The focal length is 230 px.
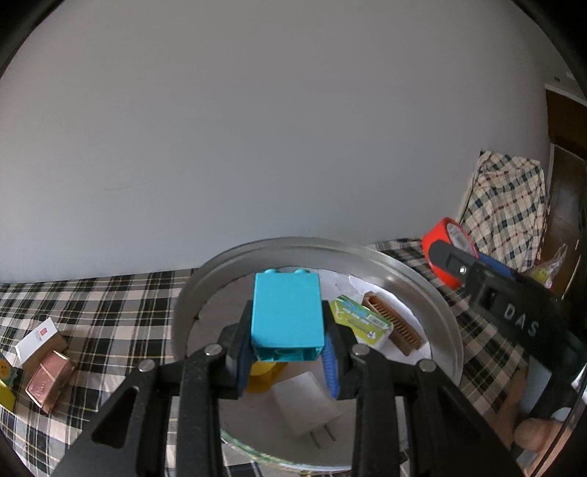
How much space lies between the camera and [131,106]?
194 mm

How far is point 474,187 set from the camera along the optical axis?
0.48 m

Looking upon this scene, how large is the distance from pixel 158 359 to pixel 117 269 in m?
0.19

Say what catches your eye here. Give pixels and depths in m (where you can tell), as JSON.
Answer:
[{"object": "white-topped box", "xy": [37, 339]}, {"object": "brown comb", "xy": [394, 323]}, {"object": "checked cloth", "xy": [110, 316], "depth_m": 0.211}, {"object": "white charger plug", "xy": [305, 407], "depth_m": 0.135}, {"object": "round metal basin", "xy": [437, 297], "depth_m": 0.198}, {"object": "yellow toy", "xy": [262, 374], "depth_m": 0.152}]

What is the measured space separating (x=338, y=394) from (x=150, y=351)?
206 mm

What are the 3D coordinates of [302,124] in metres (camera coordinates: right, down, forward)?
(0.022, -0.181, 0.285)

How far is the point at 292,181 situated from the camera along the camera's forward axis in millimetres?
324

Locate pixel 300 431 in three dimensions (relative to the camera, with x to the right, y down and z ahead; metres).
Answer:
(0.009, 0.125, 0.118)

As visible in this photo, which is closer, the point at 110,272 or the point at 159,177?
the point at 159,177

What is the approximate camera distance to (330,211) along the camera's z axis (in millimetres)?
372

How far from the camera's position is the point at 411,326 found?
0.23 metres

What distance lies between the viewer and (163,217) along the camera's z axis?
0.28 metres

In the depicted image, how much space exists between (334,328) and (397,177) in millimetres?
397

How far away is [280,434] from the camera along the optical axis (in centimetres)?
12.9

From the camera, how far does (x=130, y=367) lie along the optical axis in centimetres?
16.1

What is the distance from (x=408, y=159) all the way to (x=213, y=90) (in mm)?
369

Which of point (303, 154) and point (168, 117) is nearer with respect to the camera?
point (168, 117)

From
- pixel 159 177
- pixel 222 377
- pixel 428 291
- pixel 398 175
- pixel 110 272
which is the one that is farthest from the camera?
pixel 398 175
